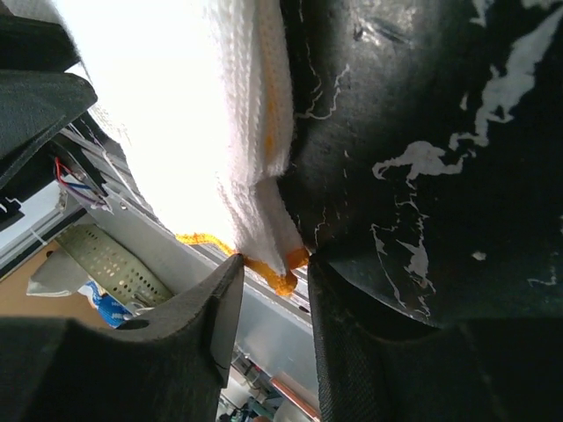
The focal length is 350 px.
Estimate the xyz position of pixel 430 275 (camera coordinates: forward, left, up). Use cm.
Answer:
(10.4, -4.5, -1.8)

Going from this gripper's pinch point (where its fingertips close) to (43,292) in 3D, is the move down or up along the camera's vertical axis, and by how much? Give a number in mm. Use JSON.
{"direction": "down", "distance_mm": 135}

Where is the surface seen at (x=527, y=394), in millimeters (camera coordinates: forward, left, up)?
(29, -21, -15)

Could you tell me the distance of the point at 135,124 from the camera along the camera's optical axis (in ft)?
0.400

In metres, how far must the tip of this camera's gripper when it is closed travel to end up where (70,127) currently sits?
0.228

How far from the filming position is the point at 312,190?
0.113 m

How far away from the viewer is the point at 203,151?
0.105m

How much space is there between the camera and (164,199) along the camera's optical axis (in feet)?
0.484

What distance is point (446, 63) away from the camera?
0.058 metres

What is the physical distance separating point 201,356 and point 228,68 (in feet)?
0.210

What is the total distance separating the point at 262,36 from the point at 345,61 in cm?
1.8

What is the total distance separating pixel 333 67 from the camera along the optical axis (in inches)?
2.88

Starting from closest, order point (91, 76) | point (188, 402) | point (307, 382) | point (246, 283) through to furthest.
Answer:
point (188, 402) < point (91, 76) < point (246, 283) < point (307, 382)

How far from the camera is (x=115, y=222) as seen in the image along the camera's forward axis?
53.2 cm

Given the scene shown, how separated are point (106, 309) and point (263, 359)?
376 millimetres

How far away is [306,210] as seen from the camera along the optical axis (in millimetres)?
125

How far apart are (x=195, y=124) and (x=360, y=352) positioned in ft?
0.240

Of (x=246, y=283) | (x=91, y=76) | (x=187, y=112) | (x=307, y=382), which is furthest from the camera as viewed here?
(x=307, y=382)

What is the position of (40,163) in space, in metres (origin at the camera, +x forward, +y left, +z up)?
(0.356, 0.252, 0.054)

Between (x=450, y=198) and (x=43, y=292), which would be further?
(x=43, y=292)

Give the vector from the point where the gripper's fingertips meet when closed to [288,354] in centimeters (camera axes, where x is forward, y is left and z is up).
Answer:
(23.2, -1.0, -13.6)

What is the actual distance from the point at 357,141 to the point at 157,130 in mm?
69

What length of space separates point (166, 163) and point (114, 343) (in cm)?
9.4

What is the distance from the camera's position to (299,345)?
0.309m

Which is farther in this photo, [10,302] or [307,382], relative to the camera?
[10,302]

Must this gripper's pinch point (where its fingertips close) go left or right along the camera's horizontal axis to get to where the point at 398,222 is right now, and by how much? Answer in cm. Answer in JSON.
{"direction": "right", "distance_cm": 3.5}

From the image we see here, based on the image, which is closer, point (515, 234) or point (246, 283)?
point (515, 234)
